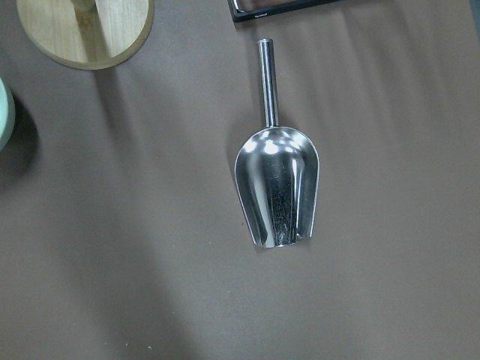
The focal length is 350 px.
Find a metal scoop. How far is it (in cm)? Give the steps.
Pixel: (277, 160)
Opposite edges: (245, 143), (311, 143)
Apparent size = 311 − 245 = 66 px
Real size ≈ 7.3 cm
Distance = focal length × real size ÷ apparent size = 350 × 7.3 ÷ 66 = 38.7 cm
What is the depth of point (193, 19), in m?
0.416
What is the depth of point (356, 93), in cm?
44.0
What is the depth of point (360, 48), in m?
0.441
